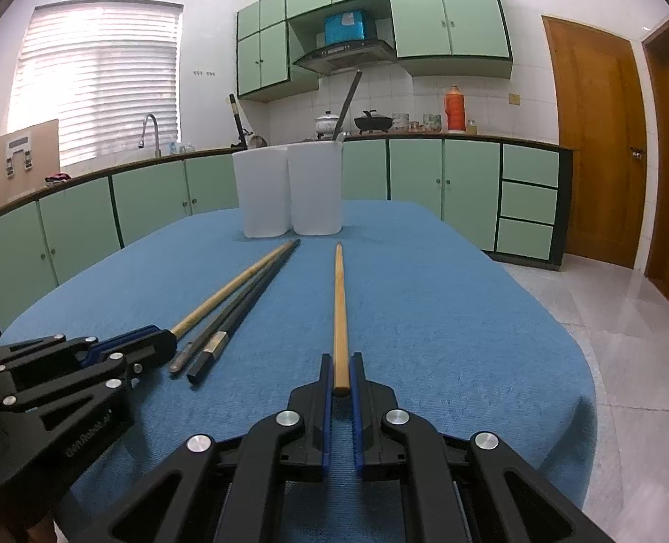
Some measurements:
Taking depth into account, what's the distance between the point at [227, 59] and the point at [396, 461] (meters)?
3.097 meters
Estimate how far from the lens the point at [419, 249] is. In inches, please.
12.0 inches
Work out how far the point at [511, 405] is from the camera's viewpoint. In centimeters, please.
10.1 centimeters
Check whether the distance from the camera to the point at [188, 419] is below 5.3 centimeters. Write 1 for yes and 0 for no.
0
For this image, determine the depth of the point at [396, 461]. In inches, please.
2.5 inches
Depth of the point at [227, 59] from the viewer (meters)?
2.080 meters
